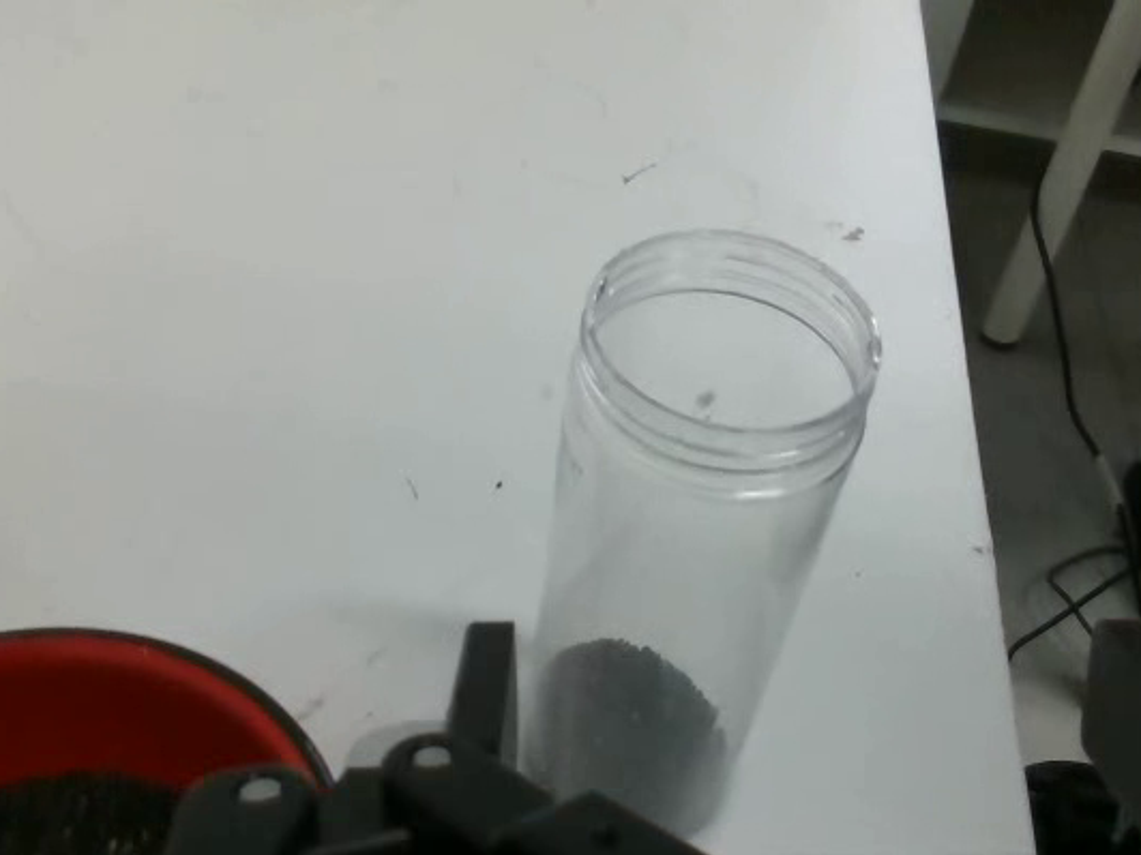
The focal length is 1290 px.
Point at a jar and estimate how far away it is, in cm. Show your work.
Pixel: (708, 538)
Endpoints: (554, 494), (814, 559)
Apparent size = sqrt((814 - 554)^2 + (559 - 494)^2) = 268 px
Physical size ≈ 6.0 cm
Distance = focal length * physical size / apparent size = 1290 * 6.0 / 268 = 28.9 cm
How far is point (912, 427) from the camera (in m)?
0.499
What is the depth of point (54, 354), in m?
0.481
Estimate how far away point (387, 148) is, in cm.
58.1
